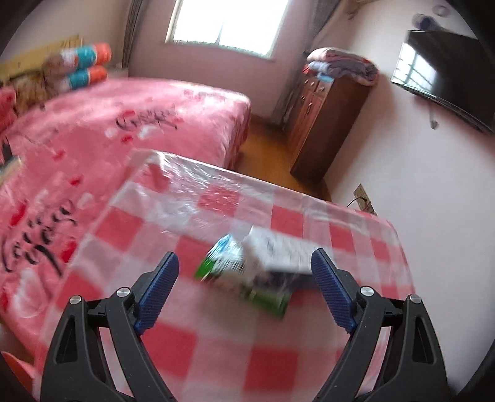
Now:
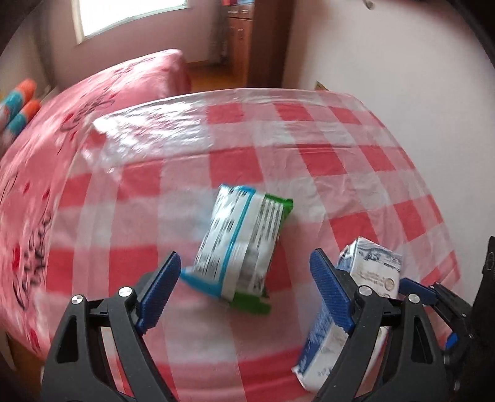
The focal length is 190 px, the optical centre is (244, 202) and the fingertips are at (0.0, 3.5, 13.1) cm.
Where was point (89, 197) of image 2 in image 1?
[135, 249]
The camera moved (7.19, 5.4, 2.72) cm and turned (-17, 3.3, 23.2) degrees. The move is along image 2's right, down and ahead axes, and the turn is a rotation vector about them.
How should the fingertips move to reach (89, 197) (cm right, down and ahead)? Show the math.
Same point in image 1: (135, 249)
Lens distortion: too large to triangulate
Depth by eye ≈ 18.0 cm
Right of the camera ≈ -19.6 cm
Down from the camera ≈ -0.6 cm
Offset = (right, down, depth) − fingertips = (-19.6, -0.6, 18.0) − (0.0, 3.5, 13.1) = (-19.6, -4.1, 4.9) cm
Between the fingers? no
